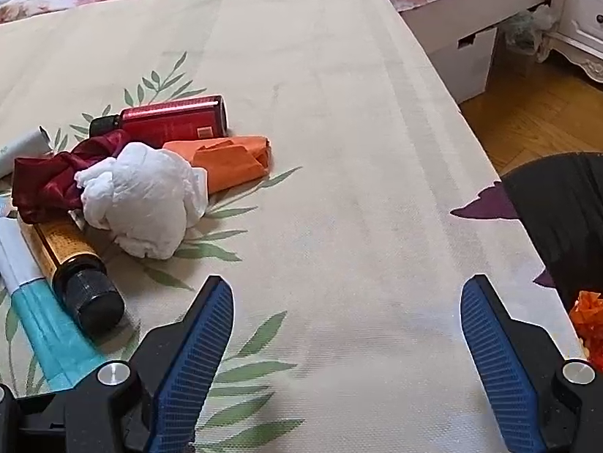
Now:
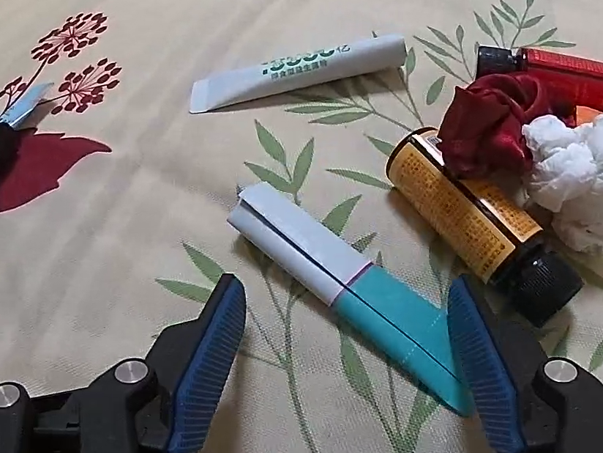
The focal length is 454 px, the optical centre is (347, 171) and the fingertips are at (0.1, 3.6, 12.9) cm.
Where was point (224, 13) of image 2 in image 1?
out of view
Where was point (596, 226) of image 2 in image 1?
[132, 232]
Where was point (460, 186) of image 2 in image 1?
[37, 229]
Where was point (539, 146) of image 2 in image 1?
[81, 183]
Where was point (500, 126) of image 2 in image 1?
[53, 177]
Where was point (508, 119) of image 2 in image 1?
[66, 171]
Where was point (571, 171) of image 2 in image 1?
[92, 194]
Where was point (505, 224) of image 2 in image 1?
[54, 251]
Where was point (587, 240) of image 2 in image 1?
[136, 245]
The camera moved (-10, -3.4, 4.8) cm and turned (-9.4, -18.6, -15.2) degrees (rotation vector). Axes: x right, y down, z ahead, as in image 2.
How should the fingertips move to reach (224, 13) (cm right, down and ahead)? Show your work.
In image 1: out of view, so can't triangulate
Depth by eye ≈ 23.8 cm
Right of the camera ≈ -7.0 cm
Down from the camera ≈ -8.9 cm
Offset = (right, down, depth) − fingertips = (-7.0, -8.9, 23.8) − (0.1, 3.6, 12.9) = (-7.1, -12.5, 10.9) cm
Would the fingertips close on that exact spot? no
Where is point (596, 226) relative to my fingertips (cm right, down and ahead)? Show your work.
In image 1: (132, 232)
Lens distortion: too large to triangulate
Depth by eye ≈ 12.0 cm
Right of the camera ≈ 7.4 cm
Down from the camera ≈ 1.6 cm
Offset = (right, down, depth) − fingertips = (7.4, 1.6, 12.0) − (0.1, 3.6, 12.9) = (7.3, -2.0, -0.9) cm
Would the fingertips close on that exact spot? no
